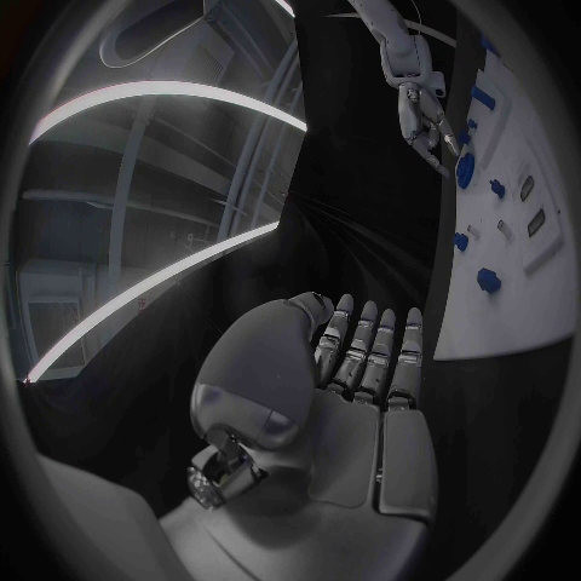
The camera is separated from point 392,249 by 978 millimetres.
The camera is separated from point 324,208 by 1290 millimetres.
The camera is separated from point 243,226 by 2984 millimetres.
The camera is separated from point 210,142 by 1810 millimetres.
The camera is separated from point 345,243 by 1098 millimetres.
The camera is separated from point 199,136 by 1635 millimetres.
